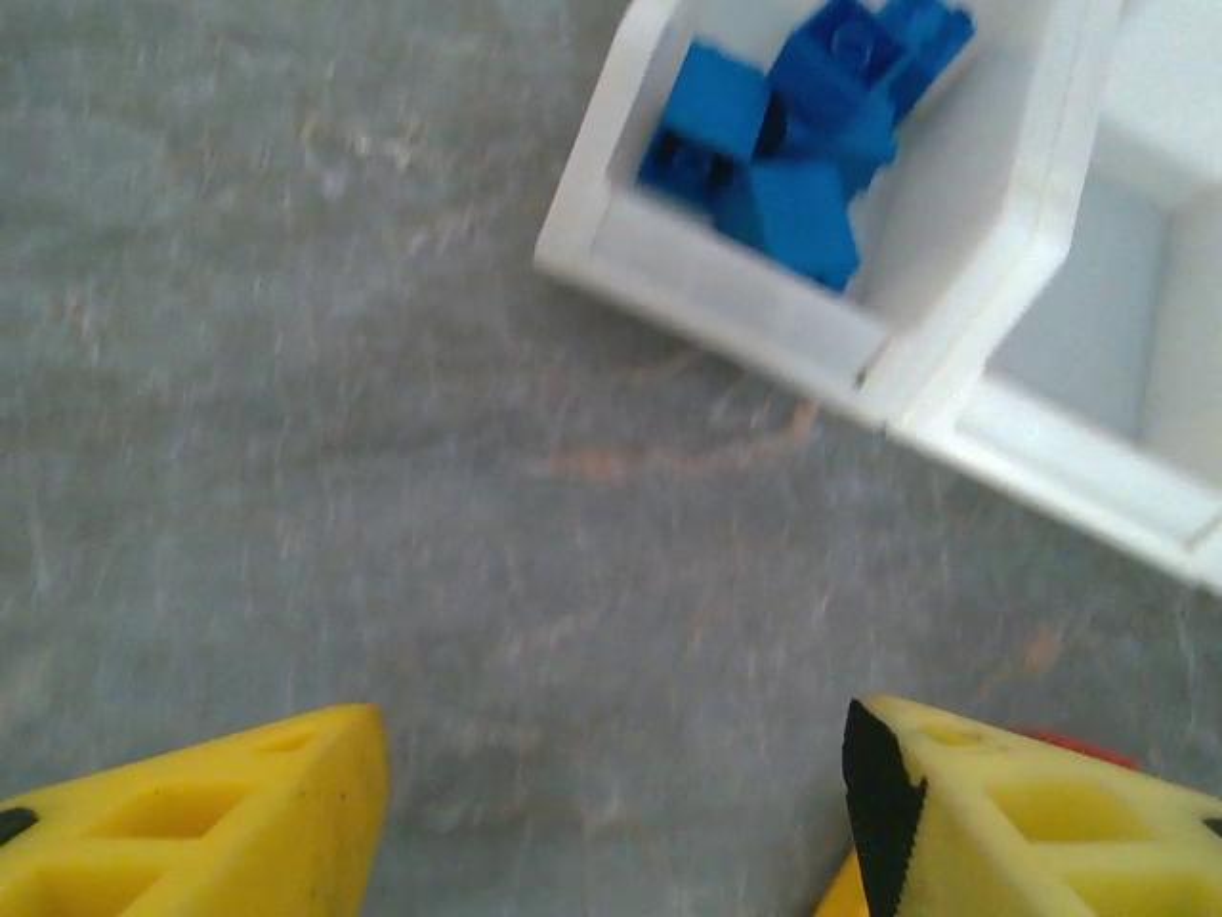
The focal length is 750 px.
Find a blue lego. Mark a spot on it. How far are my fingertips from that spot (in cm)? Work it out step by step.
Where the fingertips would meet: pixel (611, 738), depth ≈ 9.4 cm
Blue lego: pixel (783, 209), depth ≈ 23.7 cm
Ahead = object depth - fingertip depth = 23.7 - 9.4 = 14.3 cm
Right of the fingertips ≈ 5.6 cm
Down from the fingertips ≈ -11.4 cm
Straight-line distance = √(ahead² + right² + down²) = √(14.3² + 5.6² + (-11.4)²) = 19.1 cm
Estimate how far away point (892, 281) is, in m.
0.252
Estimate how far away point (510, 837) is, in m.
0.204
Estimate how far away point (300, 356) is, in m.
0.226
